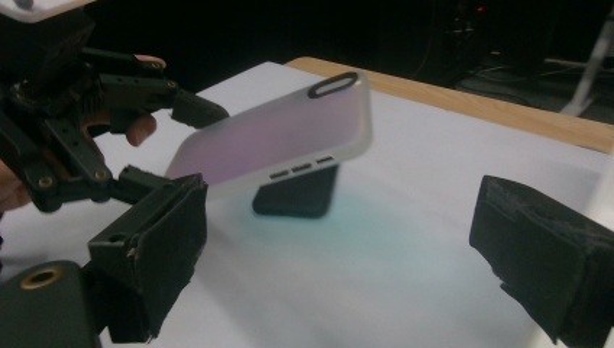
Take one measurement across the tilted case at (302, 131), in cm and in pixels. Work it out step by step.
True span: about 12.1 cm
Endpoints: (180, 176), (370, 107)
Apparent span = sqrt((370 - 180)^2 + (176 - 107)^2) = 202 px
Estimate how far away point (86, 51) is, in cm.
20.2
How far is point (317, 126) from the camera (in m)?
0.17
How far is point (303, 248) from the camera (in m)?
0.28
